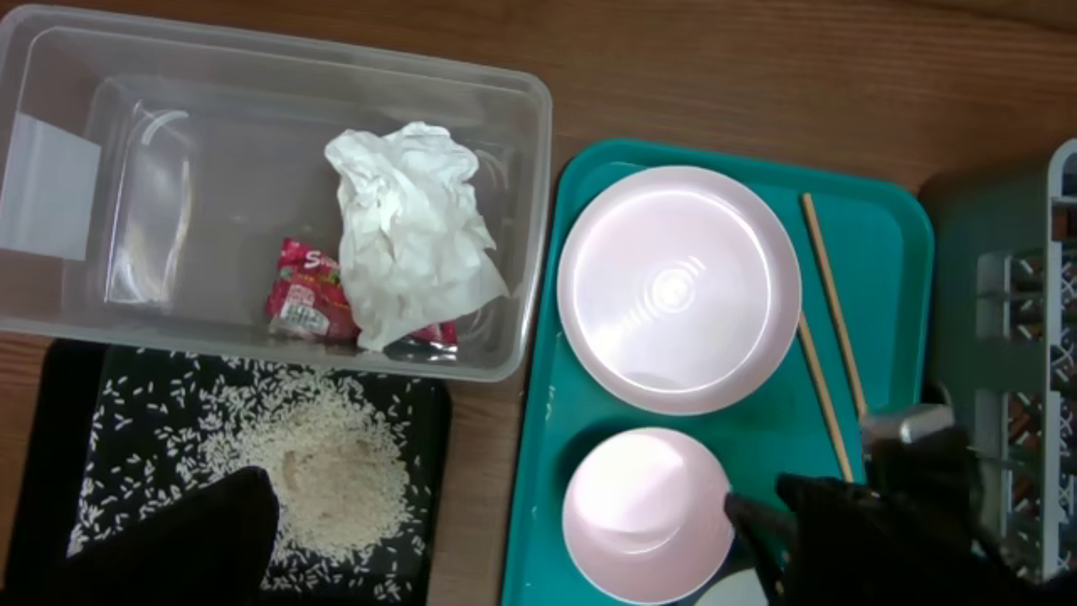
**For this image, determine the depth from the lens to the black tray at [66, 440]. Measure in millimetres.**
384

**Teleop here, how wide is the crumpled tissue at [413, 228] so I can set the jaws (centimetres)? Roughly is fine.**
10

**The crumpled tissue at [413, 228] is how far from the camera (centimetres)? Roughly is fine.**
37

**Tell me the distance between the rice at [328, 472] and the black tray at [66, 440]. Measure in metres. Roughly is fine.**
0.18

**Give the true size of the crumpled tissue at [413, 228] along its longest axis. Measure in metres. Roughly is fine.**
0.14

